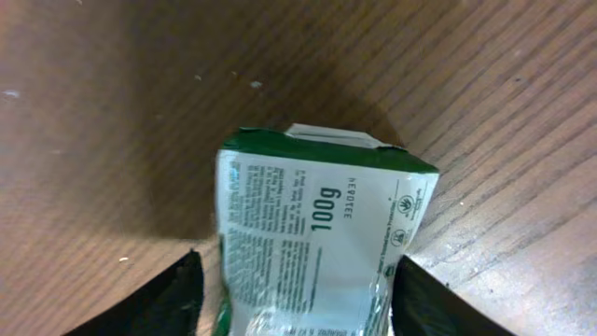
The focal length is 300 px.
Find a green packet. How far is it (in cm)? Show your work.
Position in the image: (324, 190)
Edge pixels: (219, 229), (415, 231)
Apparent size = sqrt((415 - 219)^2 + (231 - 229)^2) = 196 px
True size ≈ 4.8 cm
Distance = focal length * true size / apparent size = 300 * 4.8 / 196 = 7.3 cm
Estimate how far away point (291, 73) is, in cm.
9.3
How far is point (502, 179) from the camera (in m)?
0.10
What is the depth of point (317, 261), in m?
0.07
